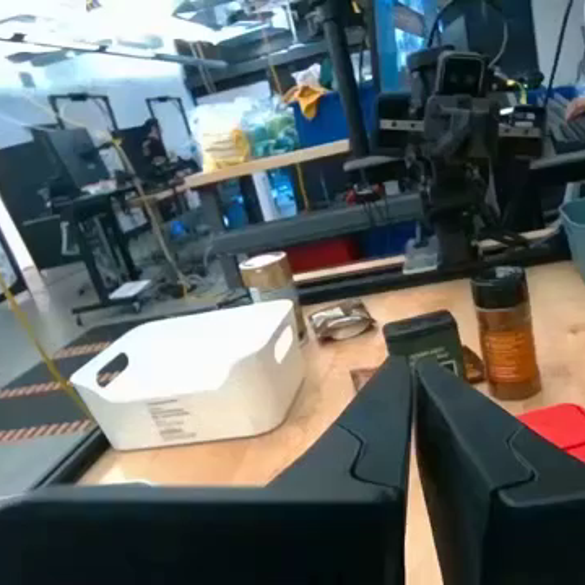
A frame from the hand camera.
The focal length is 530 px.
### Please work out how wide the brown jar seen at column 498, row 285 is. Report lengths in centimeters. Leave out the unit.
4.1

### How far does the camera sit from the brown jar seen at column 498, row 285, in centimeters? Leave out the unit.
40.9

